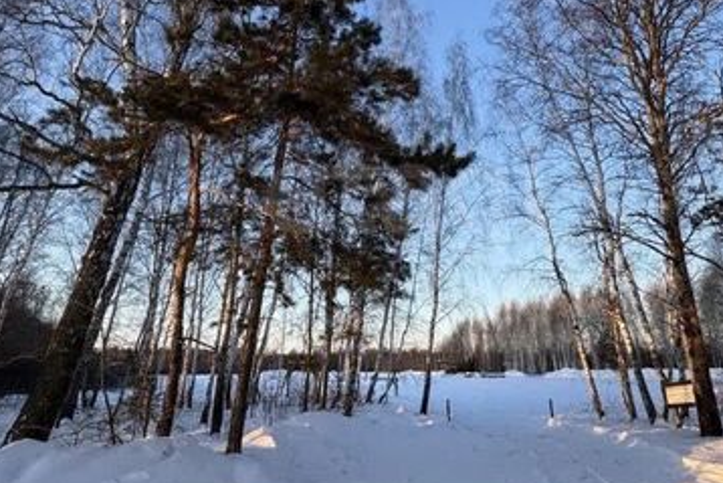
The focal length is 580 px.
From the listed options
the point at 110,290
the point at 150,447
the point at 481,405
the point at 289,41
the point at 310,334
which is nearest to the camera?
the point at 150,447

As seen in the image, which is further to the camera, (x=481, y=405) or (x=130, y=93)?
(x=481, y=405)

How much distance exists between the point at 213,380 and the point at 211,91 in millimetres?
13646

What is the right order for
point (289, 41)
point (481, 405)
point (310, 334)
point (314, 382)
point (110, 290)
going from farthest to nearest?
point (481, 405) > point (314, 382) > point (310, 334) > point (110, 290) > point (289, 41)

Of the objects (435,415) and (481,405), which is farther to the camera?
(481,405)

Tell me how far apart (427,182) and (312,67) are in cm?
272

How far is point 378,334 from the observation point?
79.4 ft

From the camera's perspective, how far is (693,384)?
10993 millimetres

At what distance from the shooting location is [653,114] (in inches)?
427

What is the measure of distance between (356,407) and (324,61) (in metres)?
16.3

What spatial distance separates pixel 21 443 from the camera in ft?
21.5

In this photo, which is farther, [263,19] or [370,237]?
[370,237]

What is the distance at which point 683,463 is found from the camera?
8.56 m

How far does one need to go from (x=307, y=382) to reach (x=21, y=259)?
10.1 meters

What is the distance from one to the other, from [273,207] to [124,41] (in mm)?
3181

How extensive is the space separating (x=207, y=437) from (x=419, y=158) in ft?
23.3

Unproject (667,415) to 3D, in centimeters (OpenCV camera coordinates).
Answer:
(885, 496, 1636)

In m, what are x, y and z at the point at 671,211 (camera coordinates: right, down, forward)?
(6.08, -0.61, 10.81)

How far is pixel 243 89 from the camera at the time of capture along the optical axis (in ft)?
26.6

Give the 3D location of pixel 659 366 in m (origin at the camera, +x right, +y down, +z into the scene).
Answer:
(7.95, 3.29, 15.02)

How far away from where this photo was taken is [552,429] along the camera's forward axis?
16.5m

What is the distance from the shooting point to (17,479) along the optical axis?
5937mm

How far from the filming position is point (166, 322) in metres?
20.6
